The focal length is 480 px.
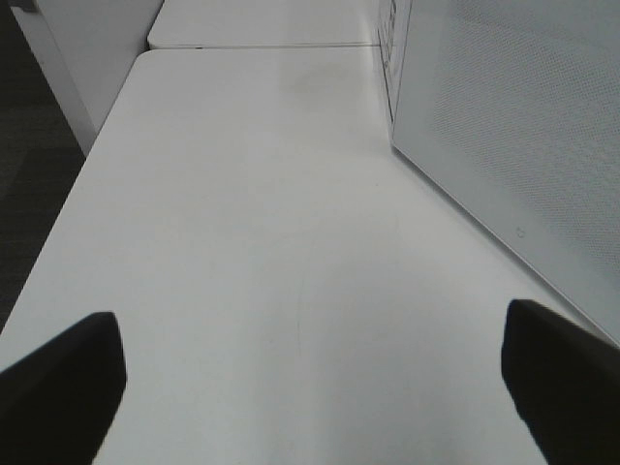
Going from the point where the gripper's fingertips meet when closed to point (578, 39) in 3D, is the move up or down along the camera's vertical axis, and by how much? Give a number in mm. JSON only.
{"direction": "up", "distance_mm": 141}

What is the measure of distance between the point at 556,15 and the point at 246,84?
42.2 cm

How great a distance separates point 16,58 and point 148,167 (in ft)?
7.456

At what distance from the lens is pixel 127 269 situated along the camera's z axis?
1.454ft

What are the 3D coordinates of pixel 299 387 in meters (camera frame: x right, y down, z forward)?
(-0.006, 0.133, 0.362)

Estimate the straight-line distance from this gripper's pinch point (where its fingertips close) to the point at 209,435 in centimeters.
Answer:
26.3

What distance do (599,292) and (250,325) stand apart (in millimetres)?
276

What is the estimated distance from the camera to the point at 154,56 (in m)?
0.711

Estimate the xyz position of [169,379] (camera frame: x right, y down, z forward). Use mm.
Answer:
(-107, 129, 369)

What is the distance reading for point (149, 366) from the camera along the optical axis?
37.7 cm

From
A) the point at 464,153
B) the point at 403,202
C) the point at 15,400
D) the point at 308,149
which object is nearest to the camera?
the point at 15,400

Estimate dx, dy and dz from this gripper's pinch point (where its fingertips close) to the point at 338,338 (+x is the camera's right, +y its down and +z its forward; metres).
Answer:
(0.025, 0.072, 0.268)

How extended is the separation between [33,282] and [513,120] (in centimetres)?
43.6

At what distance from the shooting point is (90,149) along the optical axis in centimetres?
61.9

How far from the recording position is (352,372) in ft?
1.212

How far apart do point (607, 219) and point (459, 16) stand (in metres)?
0.191

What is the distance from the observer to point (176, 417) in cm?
35.0

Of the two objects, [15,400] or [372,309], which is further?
[372,309]

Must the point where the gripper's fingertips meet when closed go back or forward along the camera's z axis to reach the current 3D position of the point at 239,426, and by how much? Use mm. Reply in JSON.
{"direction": "forward", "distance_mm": 223}

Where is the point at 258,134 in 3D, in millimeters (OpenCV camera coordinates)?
(-61, -94, 579)

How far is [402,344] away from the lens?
1.261 feet

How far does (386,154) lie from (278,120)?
144 mm

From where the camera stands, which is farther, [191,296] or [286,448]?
[191,296]

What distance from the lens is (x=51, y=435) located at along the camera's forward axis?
0.295ft

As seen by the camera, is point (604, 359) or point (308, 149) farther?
point (308, 149)

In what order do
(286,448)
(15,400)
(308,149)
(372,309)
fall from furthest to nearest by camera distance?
(308,149), (372,309), (286,448), (15,400)

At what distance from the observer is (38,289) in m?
0.431
